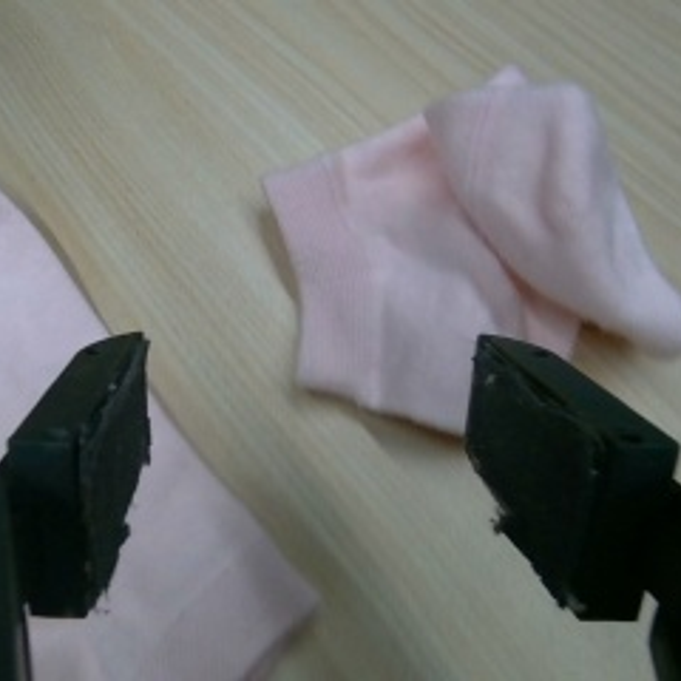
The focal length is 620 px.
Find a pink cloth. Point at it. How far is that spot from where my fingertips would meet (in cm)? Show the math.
Where the fingertips would meet: at (303, 376), depth ≈ 11.2 cm
Pink cloth: at (461, 234), depth ≈ 15.4 cm
Ahead = object depth - fingertip depth = 15.4 - 11.2 = 4.2 cm
Right of the fingertips ≈ 4.3 cm
Down from the fingertips ≈ -3.3 cm
Total distance = √(ahead² + right² + down²) = √(4.2² + 4.3² + (-3.3)²) = 6.9 cm
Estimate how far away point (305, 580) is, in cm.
13.8
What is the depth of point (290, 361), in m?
0.158
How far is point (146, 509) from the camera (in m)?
0.144
